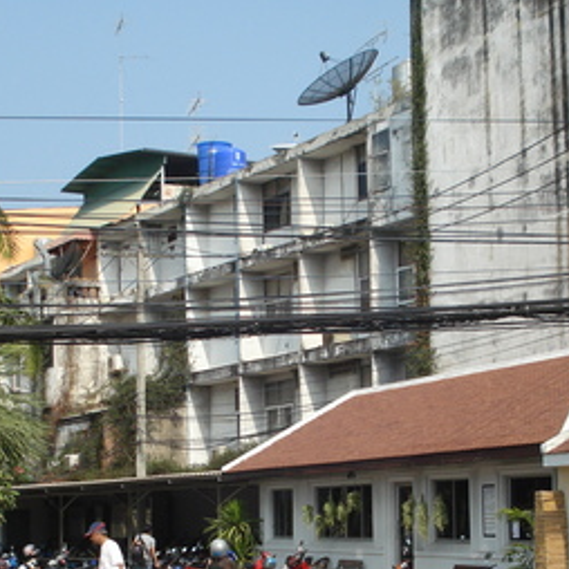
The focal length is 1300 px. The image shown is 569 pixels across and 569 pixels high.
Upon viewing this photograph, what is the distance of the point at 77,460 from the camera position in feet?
161

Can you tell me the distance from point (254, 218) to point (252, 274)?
1.86m

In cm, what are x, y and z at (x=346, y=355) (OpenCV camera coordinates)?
(185, 212, 3902)

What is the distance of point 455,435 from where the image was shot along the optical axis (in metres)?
24.8

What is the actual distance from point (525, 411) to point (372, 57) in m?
19.7

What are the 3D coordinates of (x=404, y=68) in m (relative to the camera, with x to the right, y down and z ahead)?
(3.47, -6.21, 38.47)

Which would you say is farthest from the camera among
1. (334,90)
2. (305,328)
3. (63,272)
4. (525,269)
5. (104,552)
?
(63,272)

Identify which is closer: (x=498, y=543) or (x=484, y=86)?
(x=498, y=543)

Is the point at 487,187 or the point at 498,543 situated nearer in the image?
the point at 498,543

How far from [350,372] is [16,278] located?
804 inches

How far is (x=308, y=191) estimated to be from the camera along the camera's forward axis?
137 ft

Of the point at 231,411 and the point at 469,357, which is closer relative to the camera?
the point at 469,357

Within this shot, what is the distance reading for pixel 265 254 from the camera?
136ft

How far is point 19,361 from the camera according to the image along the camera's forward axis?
64.8ft

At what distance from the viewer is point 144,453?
4454 centimetres

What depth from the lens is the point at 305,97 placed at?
43.5 meters

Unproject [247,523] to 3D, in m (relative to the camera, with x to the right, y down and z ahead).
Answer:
(-1.00, 6.41, 34.62)

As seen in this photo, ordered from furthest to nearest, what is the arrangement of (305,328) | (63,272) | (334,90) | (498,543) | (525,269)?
1. (63,272)
2. (334,90)
3. (525,269)
4. (498,543)
5. (305,328)

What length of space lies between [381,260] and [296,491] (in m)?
9.10

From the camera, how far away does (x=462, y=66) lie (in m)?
35.6

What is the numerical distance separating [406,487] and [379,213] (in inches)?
474

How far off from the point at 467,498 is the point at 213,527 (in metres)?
11.2

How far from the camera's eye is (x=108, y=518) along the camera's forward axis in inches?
1896
